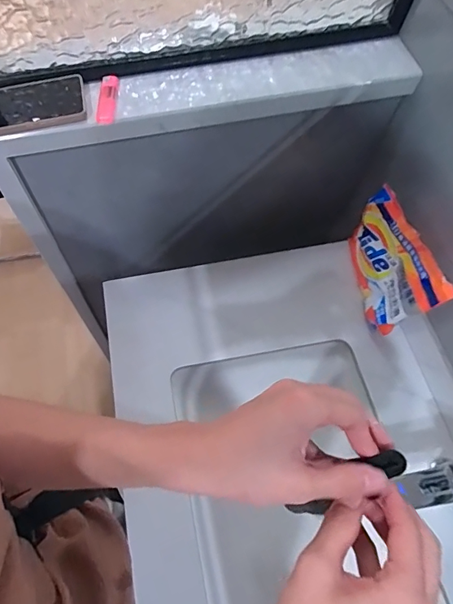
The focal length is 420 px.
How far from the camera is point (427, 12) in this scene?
22.55 inches

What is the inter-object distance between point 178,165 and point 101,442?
44.2 cm

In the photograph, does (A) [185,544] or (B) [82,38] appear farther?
(A) [185,544]

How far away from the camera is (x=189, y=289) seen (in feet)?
2.465

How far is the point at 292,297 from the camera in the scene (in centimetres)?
74.8

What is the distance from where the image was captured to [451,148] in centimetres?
58.6

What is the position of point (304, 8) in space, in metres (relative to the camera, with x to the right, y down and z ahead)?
(0.102, -0.395, 0.542)

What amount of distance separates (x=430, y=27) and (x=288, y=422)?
578mm

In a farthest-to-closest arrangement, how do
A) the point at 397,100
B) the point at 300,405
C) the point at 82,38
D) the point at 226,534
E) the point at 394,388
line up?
the point at 226,534
the point at 394,388
the point at 397,100
the point at 82,38
the point at 300,405

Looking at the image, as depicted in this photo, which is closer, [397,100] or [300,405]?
[300,405]

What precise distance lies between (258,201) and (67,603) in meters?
0.711

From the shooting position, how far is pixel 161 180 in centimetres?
65.0

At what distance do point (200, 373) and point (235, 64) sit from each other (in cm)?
47.1

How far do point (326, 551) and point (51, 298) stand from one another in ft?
4.166

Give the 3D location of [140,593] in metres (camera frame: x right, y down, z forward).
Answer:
(-0.124, 0.397, 0.615)

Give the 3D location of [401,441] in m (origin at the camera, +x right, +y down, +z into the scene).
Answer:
(0.247, 0.197, 0.679)

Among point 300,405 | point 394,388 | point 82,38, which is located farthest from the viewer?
point 394,388

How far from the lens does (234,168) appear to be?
26.54 inches

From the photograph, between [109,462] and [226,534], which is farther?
[226,534]

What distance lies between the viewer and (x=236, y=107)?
540mm

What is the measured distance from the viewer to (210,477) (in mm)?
302

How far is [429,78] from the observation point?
585 millimetres

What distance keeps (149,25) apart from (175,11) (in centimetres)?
3.6
